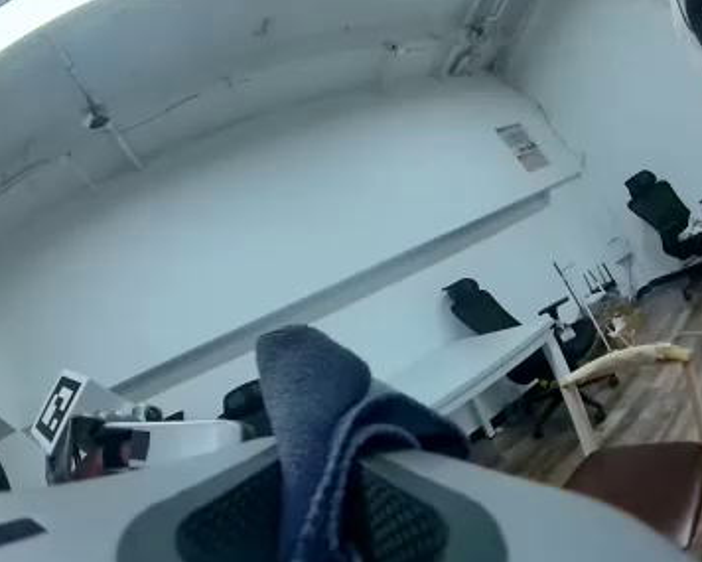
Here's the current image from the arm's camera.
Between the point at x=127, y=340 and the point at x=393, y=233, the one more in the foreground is the point at x=127, y=340.
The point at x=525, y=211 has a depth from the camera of 2.58 m.
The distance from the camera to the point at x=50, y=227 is 1.68 m.
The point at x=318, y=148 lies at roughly 2.25 m from the camera.
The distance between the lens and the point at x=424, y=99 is 2.64 m.
